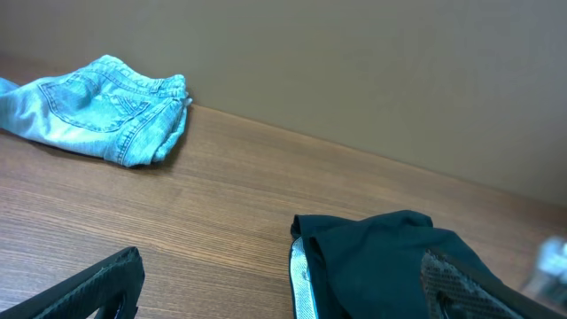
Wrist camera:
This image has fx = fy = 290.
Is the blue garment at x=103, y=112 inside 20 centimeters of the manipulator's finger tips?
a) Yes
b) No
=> b
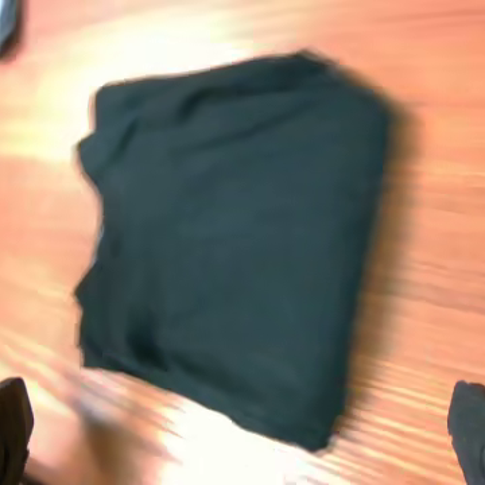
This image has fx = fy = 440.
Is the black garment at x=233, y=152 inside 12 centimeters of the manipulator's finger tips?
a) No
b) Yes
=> a
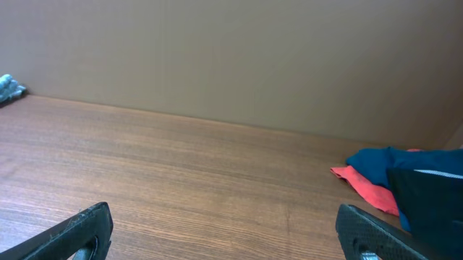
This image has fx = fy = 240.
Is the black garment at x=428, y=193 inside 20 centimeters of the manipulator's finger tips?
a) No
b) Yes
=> a
